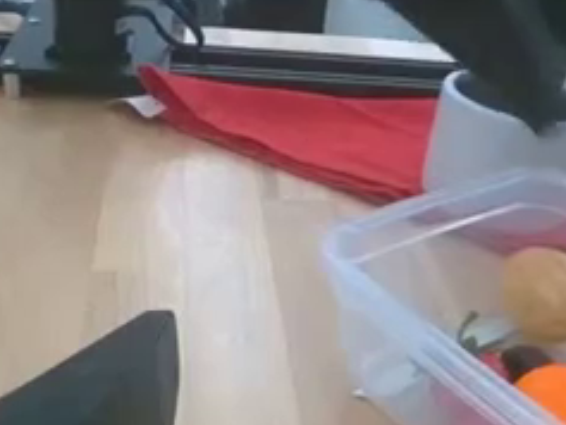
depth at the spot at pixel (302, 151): 54 cm.
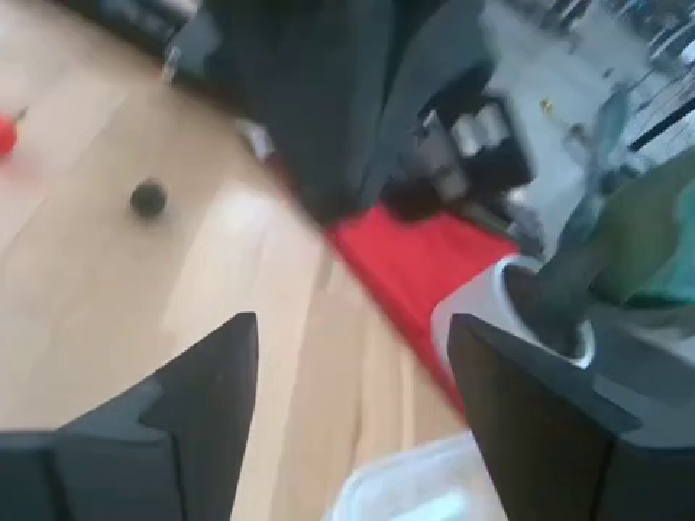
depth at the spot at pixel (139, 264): 29 cm.
